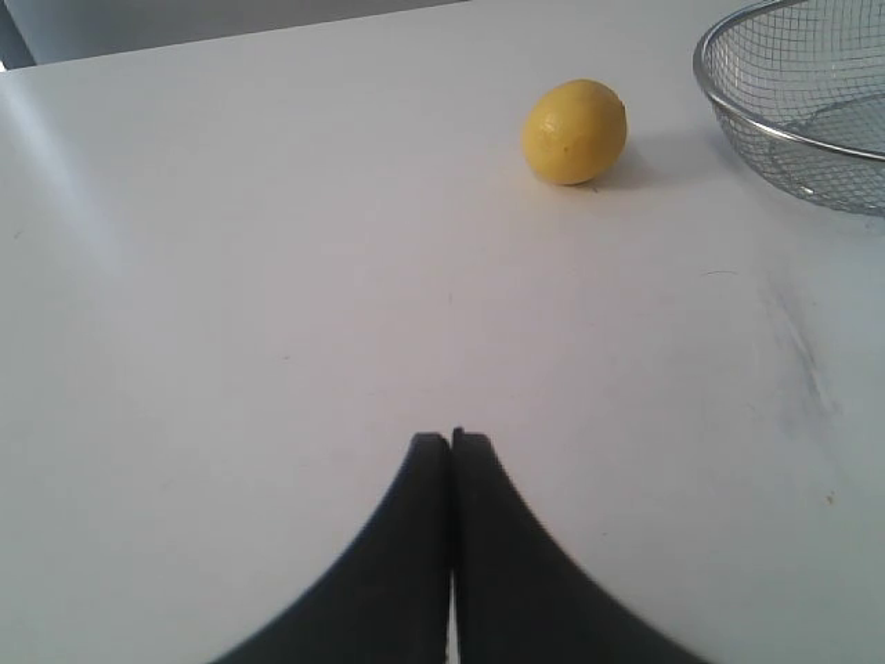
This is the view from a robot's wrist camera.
object width the lemon:
5.9 cm
real distance the basket @ x=719, y=97 to the lemon @ x=574, y=132:
7.7 cm
